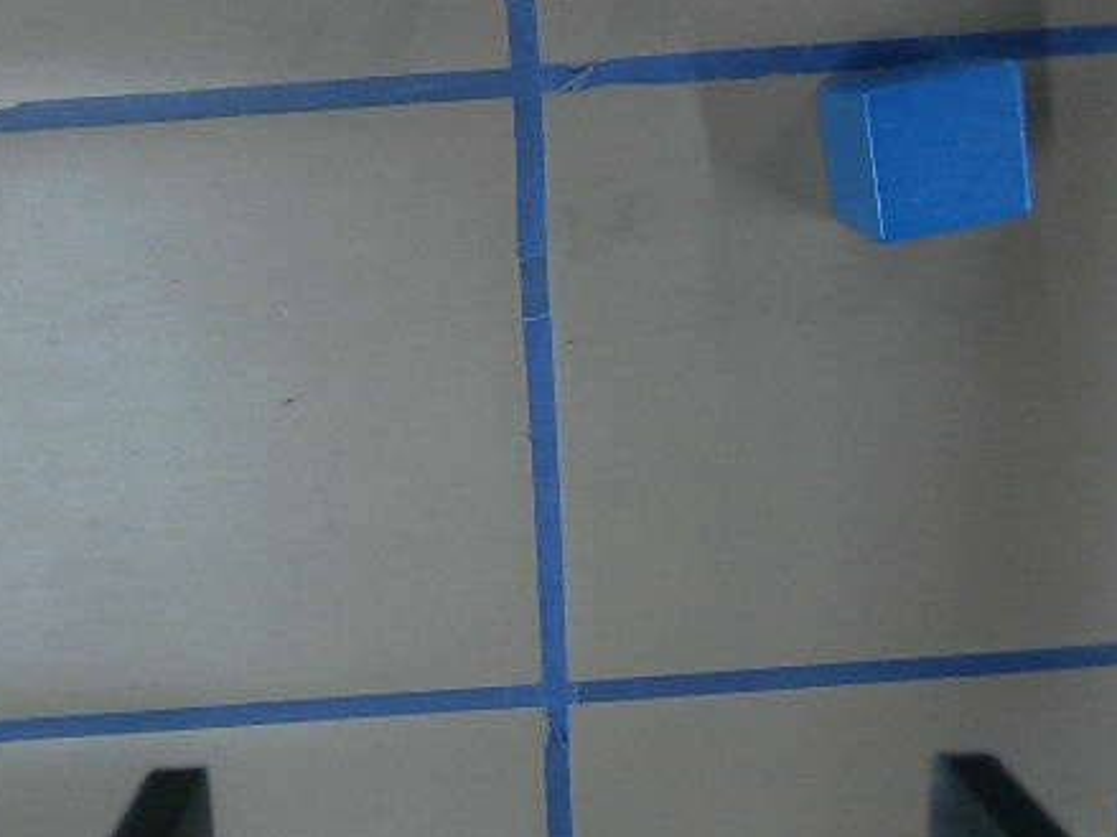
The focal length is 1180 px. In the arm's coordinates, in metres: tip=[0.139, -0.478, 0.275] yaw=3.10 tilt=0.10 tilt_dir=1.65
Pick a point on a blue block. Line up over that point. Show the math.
Blue block: pixel (924, 151)
Where the gripper would land: (500, 363)
Error right in the image ≈ 0.131 m
Error up in the image ≈ 0.075 m
Image right, in the arm's axes = (cos(yaw), sin(yaw)) = (cos(3.10), sin(3.10)) = (-0.999, 0.042)
Image up, in the arm's axes = (-sin(yaw), cos(yaw)) = (-0.042, -0.999)
Move = error right * image right + error up * image up = 0.131 * (-0.999, 0.042) + 0.075 * (-0.042, -0.999) = (-0.134, -0.069) m
Target = tip + move = (0.139, -0.478) + (-0.134, -0.069) = (0.005, -0.547) m
Length of the move = sqrt((-0.134)^2 + (-0.069)^2) = 0.151 m
Lined up to begin with (within 0.02 m)? 0.151 >= 0.02, so no
